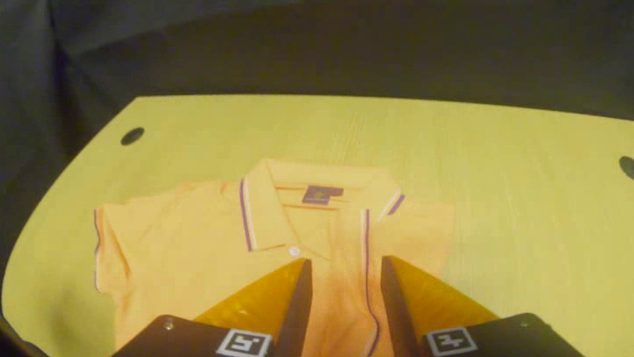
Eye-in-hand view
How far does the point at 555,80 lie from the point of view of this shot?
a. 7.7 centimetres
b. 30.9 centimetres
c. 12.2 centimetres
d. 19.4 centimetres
b
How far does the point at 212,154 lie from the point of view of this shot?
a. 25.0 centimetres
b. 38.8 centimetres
b
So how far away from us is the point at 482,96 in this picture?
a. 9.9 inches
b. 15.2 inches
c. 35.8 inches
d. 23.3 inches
b
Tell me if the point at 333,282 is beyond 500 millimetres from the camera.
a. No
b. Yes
a
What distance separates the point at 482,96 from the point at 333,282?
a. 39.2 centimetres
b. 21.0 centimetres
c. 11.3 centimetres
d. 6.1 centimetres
a
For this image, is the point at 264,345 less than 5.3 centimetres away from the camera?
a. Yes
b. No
b
